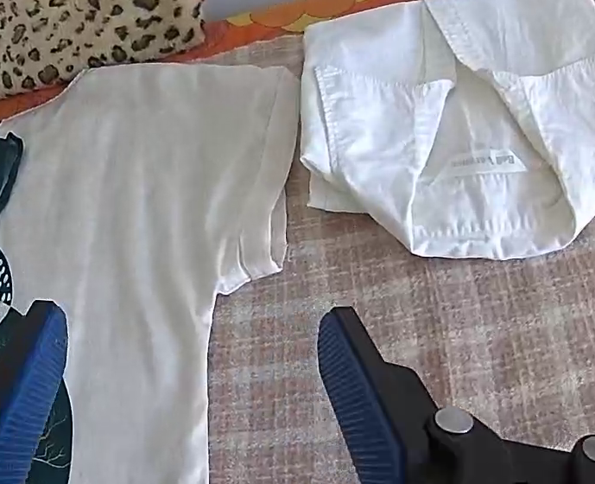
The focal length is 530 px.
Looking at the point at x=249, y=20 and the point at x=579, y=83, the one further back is the point at x=249, y=20.
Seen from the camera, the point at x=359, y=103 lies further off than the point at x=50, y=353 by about 241 mm.
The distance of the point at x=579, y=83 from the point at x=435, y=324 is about 187 mm.
